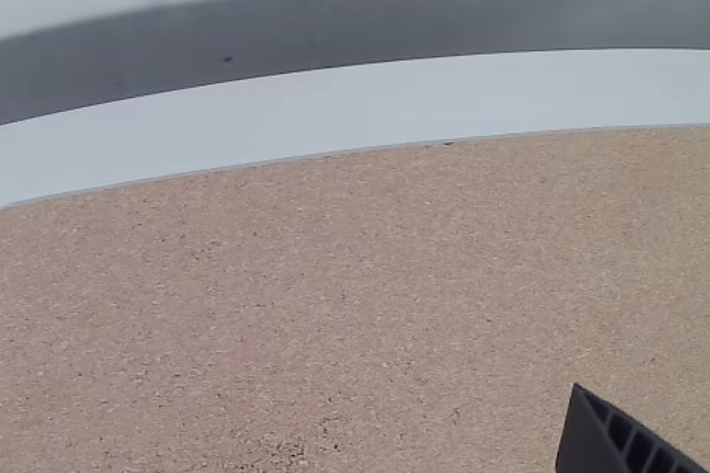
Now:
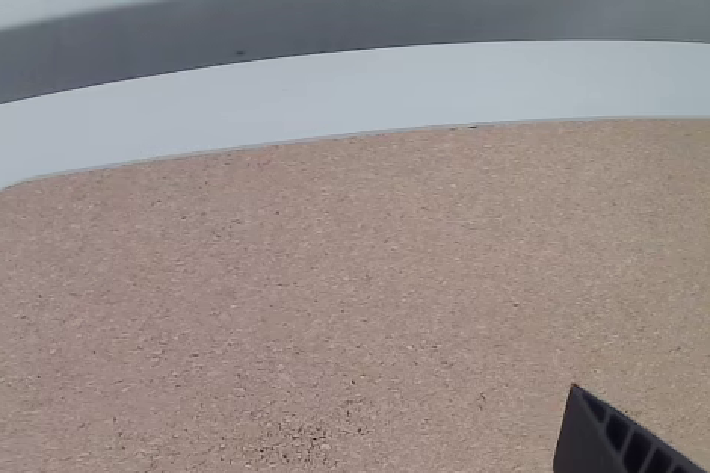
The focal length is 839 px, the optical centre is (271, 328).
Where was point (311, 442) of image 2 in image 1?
[290, 458]
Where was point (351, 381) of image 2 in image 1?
[327, 399]
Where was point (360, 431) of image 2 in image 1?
[336, 447]
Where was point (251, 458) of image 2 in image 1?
out of view
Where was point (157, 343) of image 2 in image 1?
[141, 365]
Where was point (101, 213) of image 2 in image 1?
[85, 238]
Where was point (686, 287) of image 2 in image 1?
[660, 298]
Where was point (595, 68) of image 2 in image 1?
[571, 79]
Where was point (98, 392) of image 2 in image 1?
[85, 412]
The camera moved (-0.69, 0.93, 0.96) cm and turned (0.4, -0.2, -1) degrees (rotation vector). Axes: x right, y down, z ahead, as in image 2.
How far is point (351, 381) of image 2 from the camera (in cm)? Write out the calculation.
Same point in image 1: (327, 399)
Lens distortion: small
Without the rotation = (327, 399) rotated by (-0.4, 0.2, 1) degrees = (329, 406)
Shift in y = 406 - 381 = 25 px
Pixels from centre = 406 - 328 = 78 px
Depth = (focal length * move down - pixels from centre * move ahead) / shift = (839 * 0.93 - 78 * 0.96) / 25 = (780.27 - 74.88) / 25 = 705.39 / 25 = 28.2 cm
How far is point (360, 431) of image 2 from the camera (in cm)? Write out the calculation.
Same point in image 1: (336, 447)
Lens distortion: small
Without the rotation = (336, 447) rotated by (-0.4, 0.2, 1) degrees = (337, 454)
Shift in x = 337 - 360 = -23 px
Pixels from centre = 337 - 271 = 66 px
Depth = (focal length * move right - pixels from centre * move ahead) / shift = (839 * (-0.69) - 66 * 0.96) / (-23) = (-578.91 - 63.36) / (-23) = -642.27 / (-23) = 27.9 cm
